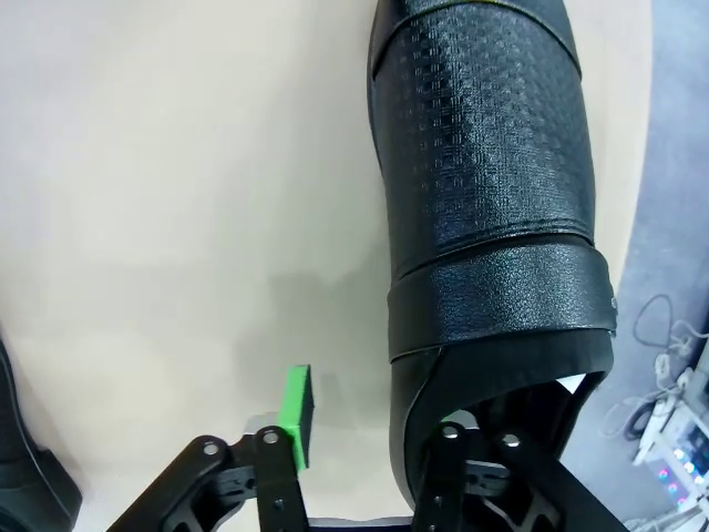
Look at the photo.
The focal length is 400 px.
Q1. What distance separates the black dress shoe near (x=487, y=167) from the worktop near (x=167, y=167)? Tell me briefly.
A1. Looks like 13 centimeters.

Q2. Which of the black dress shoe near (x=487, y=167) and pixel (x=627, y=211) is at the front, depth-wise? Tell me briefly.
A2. Closer: the black dress shoe near (x=487, y=167)

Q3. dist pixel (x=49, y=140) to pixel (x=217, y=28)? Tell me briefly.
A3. Approximately 10 centimeters.

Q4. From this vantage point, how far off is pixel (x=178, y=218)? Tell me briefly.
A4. The camera is 17 centimeters from pixel (x=178, y=218).

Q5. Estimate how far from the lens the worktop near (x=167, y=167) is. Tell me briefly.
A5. 16 centimeters or so.

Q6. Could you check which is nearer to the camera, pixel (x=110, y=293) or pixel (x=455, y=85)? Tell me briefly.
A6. Pixel (x=455, y=85).

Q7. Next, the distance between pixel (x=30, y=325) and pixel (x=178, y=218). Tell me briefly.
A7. About 13 centimeters, straight-line.

